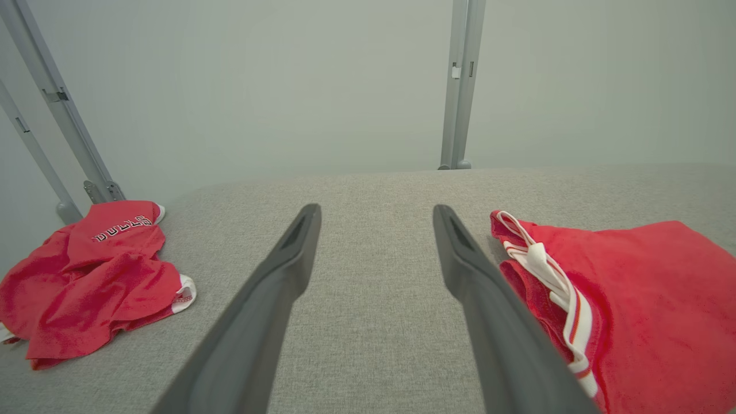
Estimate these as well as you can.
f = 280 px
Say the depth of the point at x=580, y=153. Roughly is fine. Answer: about 31 inches
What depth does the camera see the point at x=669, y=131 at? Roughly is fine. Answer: about 29 inches
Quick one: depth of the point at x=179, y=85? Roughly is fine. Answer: about 27 inches
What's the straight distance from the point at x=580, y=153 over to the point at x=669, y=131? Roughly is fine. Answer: about 10 inches
